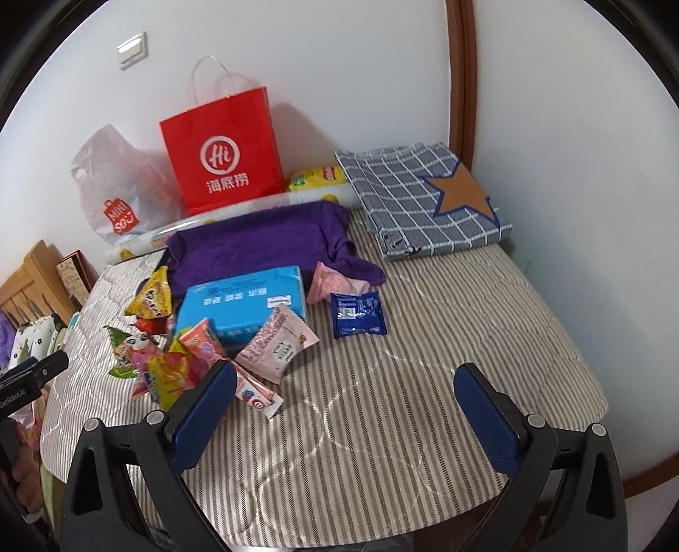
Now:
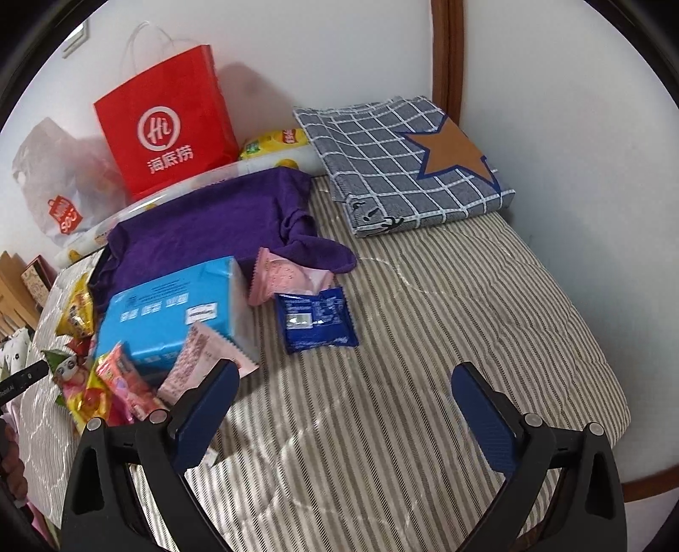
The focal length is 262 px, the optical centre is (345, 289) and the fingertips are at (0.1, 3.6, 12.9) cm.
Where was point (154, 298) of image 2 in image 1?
[235, 290]
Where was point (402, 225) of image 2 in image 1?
[420, 252]
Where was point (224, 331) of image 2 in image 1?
[298, 313]
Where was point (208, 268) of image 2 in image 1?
[280, 272]
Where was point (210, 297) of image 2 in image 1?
[285, 292]
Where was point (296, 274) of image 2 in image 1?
[344, 282]
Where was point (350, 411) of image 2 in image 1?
[380, 378]
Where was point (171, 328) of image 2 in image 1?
[253, 311]
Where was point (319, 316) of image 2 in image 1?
[361, 310]
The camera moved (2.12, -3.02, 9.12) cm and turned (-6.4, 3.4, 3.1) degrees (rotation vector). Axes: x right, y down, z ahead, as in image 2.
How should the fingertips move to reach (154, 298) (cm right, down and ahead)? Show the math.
Match in image 1: (235, 290)
Lens distortion: too large to triangulate
Depth by eye: about 18.1 cm
Right of the camera: about -16.4 cm
Down from the camera: about 0.8 cm
From the fingertips = (right, down, depth) - fingertips = (-16.4, 0.8, 18.1) - (0.1, 3.6, 12.9) = (-16.5, -2.8, 5.2) cm
Between the fingers? no
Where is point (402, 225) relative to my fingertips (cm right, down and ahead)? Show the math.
Match in image 1: (420, 252)
Lens distortion: small
Corrected for the turn = (420, 252) rotated by (6.4, -3.4, -3.1) degrees = (402, 219)
Parallax in y = 219 - 225 = -6 px, too small to triangulate
Depth by eye: about 28.6 cm
Right of the camera: about 6.6 cm
Down from the camera: about -7.3 cm
From the fingertips = (right, down, depth) - fingertips = (6.6, -7.3, 28.6) - (0.1, 3.6, 12.9) = (6.5, -10.9, 15.7) cm
Between the fingers? no
